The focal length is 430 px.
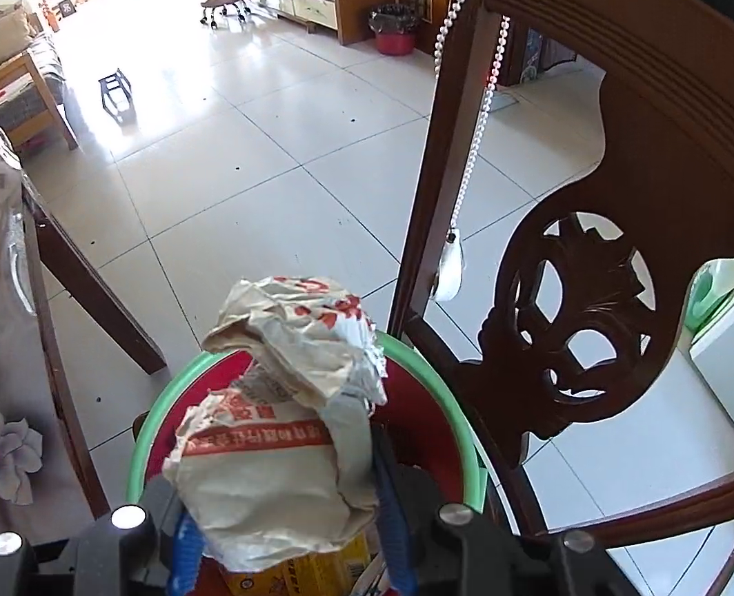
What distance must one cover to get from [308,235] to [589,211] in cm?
105.6

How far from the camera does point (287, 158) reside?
4.847ft

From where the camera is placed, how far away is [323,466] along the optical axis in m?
0.085

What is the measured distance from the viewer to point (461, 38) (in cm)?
27.5

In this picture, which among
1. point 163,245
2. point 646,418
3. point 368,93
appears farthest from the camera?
point 368,93

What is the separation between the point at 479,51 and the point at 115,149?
184.7 cm

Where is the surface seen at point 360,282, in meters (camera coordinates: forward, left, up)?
(1.160, 0.018, 0.043)

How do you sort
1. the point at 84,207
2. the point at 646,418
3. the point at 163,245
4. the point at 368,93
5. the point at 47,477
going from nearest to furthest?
the point at 47,477 < the point at 646,418 < the point at 163,245 < the point at 84,207 < the point at 368,93

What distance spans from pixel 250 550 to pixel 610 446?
110.7cm

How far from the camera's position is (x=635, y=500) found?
829 millimetres

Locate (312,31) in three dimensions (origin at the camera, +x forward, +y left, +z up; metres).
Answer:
(2.244, 0.264, 1.659)

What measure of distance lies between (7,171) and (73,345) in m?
0.855

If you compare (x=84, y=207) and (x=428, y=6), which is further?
(x=428, y=6)

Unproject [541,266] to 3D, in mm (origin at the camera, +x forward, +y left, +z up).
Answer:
(323, -142, 27)

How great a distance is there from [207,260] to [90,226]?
0.569 metres

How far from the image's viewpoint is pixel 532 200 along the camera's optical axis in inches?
54.18

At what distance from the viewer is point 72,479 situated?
0.194 m

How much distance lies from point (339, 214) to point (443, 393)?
1.079 meters

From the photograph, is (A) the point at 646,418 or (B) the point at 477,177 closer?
(A) the point at 646,418

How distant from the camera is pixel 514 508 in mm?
417

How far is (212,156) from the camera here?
150.5 centimetres

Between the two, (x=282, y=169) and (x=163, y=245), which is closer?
(x=163, y=245)

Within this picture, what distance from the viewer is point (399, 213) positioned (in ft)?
4.309
